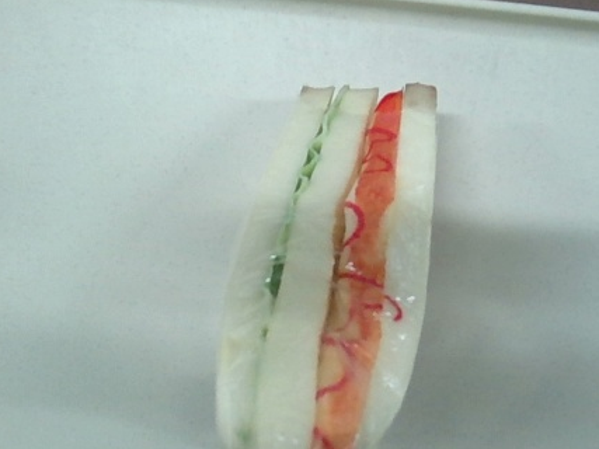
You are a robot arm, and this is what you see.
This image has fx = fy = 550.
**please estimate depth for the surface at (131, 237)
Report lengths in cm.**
around 24.1 cm

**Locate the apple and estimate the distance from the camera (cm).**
not in view

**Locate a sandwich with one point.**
(323, 277)

